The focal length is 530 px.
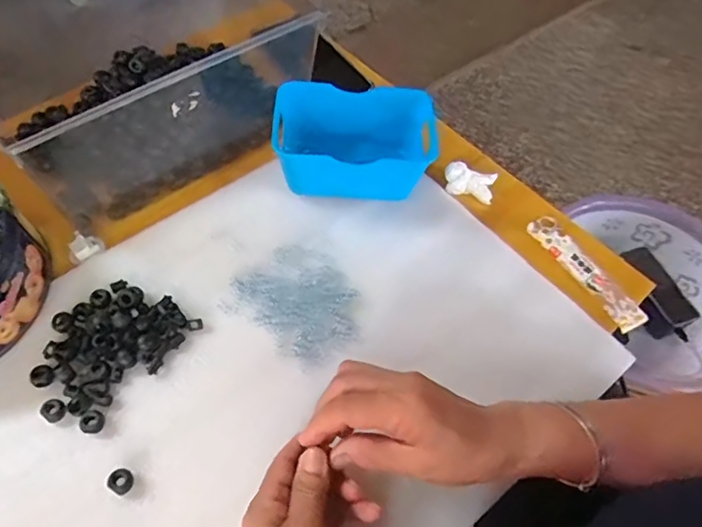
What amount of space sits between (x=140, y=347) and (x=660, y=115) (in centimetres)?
138.3

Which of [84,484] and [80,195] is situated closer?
[84,484]

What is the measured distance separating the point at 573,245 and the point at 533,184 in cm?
77.7

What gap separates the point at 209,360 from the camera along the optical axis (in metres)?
0.440

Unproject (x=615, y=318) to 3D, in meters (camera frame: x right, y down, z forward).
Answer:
(0.243, 0.051, 0.501)

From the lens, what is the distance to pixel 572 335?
0.490 m

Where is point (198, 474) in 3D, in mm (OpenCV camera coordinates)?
(-114, 157, 390)

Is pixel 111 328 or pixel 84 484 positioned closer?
pixel 84 484

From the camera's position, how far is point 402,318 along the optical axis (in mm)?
482

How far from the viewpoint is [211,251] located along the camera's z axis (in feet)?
1.623

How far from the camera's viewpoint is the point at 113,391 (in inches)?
16.45

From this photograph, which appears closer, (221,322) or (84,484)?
(84,484)

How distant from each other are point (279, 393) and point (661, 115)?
132.7 centimetres

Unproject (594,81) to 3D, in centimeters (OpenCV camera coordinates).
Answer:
(61.1, -45.6, 136.5)

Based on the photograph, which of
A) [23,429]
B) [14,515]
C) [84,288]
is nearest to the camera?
[14,515]

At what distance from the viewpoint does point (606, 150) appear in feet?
4.277

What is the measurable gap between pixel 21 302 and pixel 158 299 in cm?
10.8

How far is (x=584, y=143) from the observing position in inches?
51.23

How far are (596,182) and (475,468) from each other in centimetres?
111.7

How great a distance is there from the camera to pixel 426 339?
475 mm

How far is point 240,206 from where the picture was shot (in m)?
0.522

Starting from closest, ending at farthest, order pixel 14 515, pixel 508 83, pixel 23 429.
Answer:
pixel 14 515 → pixel 23 429 → pixel 508 83

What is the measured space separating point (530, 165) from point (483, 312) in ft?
2.829
